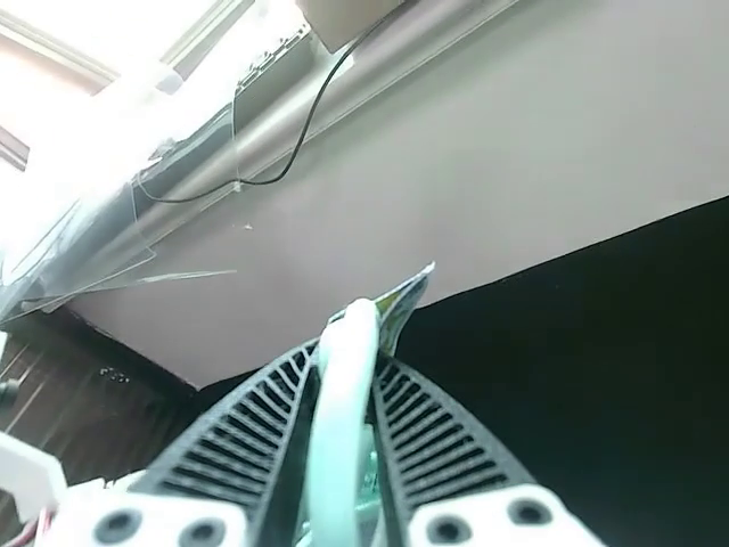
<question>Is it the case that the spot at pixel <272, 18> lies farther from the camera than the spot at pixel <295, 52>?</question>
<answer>Yes.</answer>
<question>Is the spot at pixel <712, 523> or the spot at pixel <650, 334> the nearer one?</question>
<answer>The spot at pixel <712, 523>.</answer>
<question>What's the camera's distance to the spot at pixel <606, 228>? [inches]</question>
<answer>About 18.1 inches.</answer>
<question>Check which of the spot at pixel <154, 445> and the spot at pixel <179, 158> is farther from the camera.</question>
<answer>The spot at pixel <154, 445>.</answer>
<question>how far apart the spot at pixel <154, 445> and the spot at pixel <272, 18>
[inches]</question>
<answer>About 23.3 inches.</answer>
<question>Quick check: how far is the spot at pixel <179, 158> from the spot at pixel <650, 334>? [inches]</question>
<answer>About 15.9 inches.</answer>
